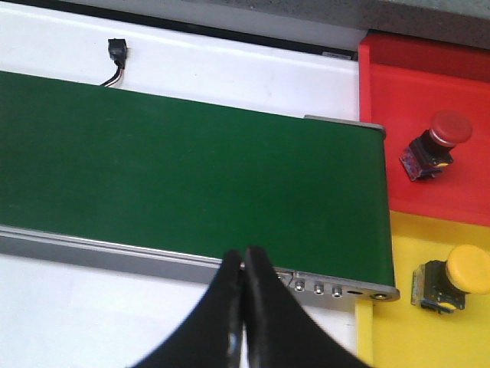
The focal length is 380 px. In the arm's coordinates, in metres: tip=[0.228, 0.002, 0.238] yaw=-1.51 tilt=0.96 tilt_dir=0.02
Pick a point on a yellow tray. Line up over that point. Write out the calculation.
Yellow tray: pixel (400, 335)
Where the gripper would land: (238, 361)
Gap right in the picture ≈ 0.142 m
Gap up in the picture ≈ 0.030 m
Picture right, in the arm's axes = (cos(yaw), sin(yaw)) = (cos(-1.51), sin(-1.51)) = (0.061, -0.998)
Picture up, in the arm's axes = (-sin(yaw), cos(yaw)) = (0.998, 0.061)
Move = gap right · picture right + gap up · picture up = 0.142 · (0.061, -0.998) + 0.030 · (0.998, 0.061) = (0.039, -0.140) m
Goal = tip + move = (0.228, 0.002) + (0.039, -0.140) = (0.267, -0.138) m
Distance to move = √(0.039² + (-0.140)²) = 0.145 m
Lined up to begin with (within 0.02 m)? 0.145 ≥ 0.02, so no
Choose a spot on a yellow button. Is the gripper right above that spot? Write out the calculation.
Yellow button: pixel (468, 262)
Where the gripper would land: (238, 361)
Gap right in the picture ≈ 0.174 m
Gap up in the picture ≈ 0.067 m
Picture right, in the arm's axes = (cos(yaw), sin(yaw)) = (cos(-1.51), sin(-1.51)) = (0.061, -0.998)
Picture up, in the arm's axes = (-sin(yaw), cos(yaw)) = (0.998, 0.061)
Move = gap right · picture right + gap up · picture up = 0.174 · (0.061, -0.998) + 0.067 · (0.998, 0.061) = (0.077, -0.170) m
Goal = tip + move = (0.228, 0.002) + (0.077, -0.170) = (0.305, -0.168) m
Distance to move = √(0.077² + (-0.170)²) = 0.187 m
Lined up (within 0.02 m)? 0.187 ≥ 0.02, so no
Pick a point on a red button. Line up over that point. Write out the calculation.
Red button: pixel (452, 126)
Where the gripper would land: (238, 361)
Gap right in the picture ≈ 0.200 m
Gap up in the picture ≈ 0.197 m
Picture right, in the arm's axes = (cos(yaw), sin(yaw)) = (cos(-1.51), sin(-1.51)) = (0.061, -0.998)
Picture up, in the arm's axes = (-sin(yaw), cos(yaw)) = (0.998, 0.061)
Move = gap right · picture right + gap up · picture up = 0.200 · (0.061, -0.998) + 0.197 · (0.998, 0.061) = (0.209, -0.188) m
Goal = tip + move = (0.228, 0.002) + (0.209, -0.188) = (0.437, -0.186) m
Distance to move = √(0.209² + (-0.188)²) = 0.281 m
Lined up to begin with (within 0.02 m)? 0.281 ≥ 0.02, so no
